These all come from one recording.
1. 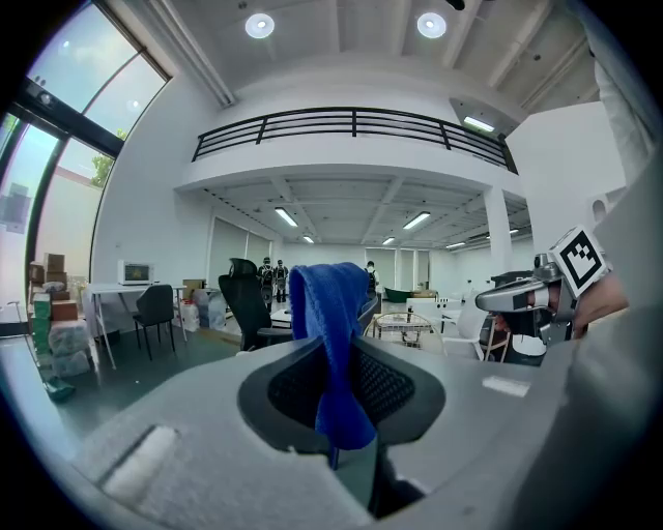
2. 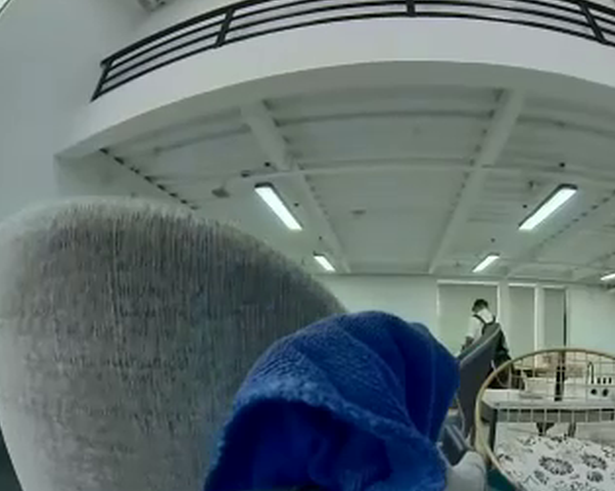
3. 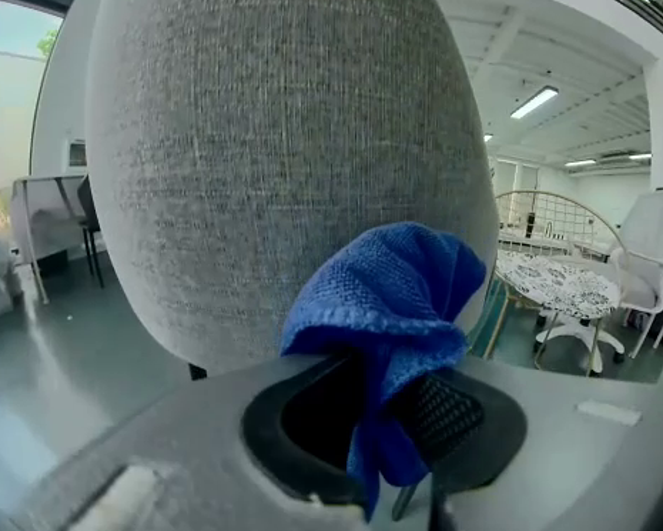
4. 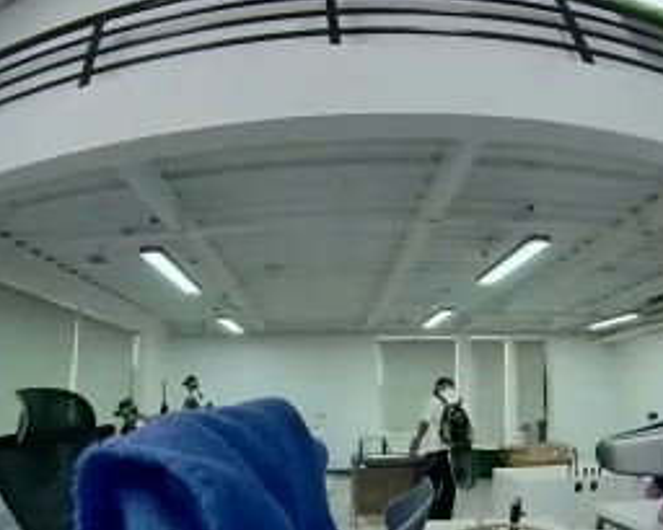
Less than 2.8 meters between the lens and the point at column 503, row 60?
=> yep
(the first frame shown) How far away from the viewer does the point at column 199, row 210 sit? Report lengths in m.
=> 2.61
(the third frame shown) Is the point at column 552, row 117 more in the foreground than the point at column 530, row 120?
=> yep
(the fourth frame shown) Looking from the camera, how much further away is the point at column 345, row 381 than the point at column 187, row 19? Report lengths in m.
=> 2.74
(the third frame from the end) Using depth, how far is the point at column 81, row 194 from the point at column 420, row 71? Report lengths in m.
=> 3.13
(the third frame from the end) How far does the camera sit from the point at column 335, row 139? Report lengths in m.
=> 2.82
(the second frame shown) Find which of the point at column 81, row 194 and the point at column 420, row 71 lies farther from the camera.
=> point at column 81, row 194
